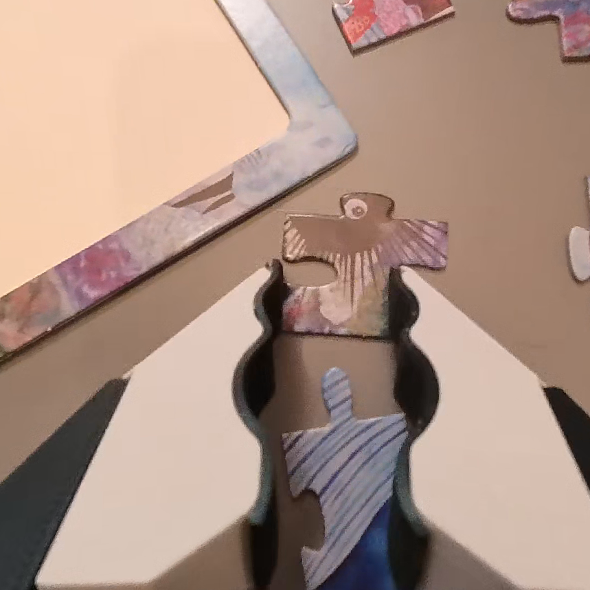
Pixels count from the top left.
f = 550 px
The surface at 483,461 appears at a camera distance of three inches.
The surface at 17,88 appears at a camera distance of seven inches.
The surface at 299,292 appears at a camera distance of six inches.
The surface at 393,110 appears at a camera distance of seven inches.
